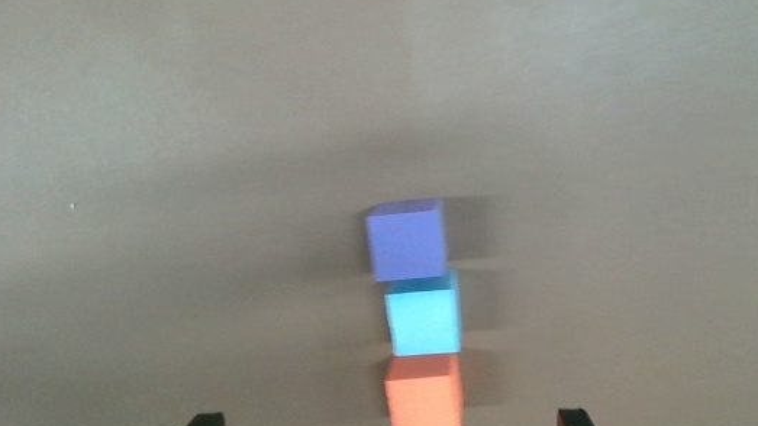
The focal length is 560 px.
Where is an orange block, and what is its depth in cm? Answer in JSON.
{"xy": [421, 383], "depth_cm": 52.3}
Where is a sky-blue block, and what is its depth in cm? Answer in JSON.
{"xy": [423, 318], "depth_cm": 51.0}
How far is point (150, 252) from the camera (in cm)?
58.0
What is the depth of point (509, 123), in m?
0.515
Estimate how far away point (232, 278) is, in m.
0.579
